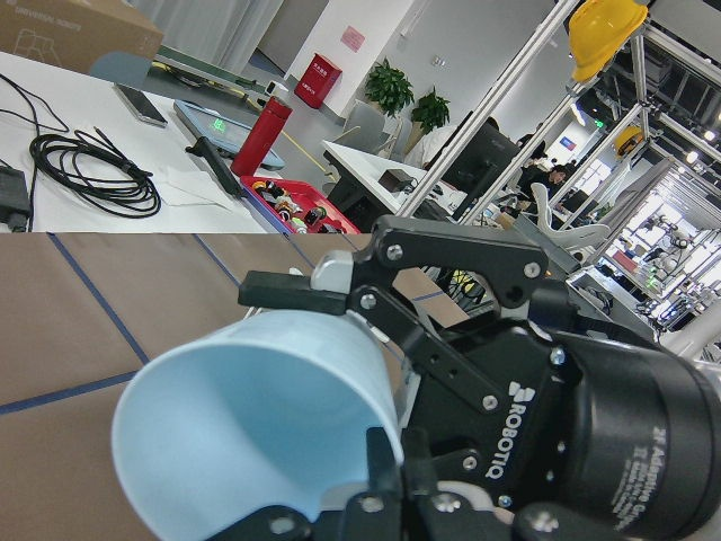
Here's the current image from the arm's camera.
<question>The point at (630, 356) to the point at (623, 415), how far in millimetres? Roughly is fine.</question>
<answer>about 28 mm</answer>
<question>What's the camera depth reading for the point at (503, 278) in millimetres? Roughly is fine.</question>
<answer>about 179 mm</answer>
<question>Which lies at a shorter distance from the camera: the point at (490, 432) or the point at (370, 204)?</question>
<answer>the point at (490, 432)</answer>
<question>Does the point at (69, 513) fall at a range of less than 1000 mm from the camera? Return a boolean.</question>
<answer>true</answer>
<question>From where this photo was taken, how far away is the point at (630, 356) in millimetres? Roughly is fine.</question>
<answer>about 193 mm</answer>
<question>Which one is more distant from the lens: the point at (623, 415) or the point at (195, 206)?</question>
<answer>the point at (195, 206)</answer>
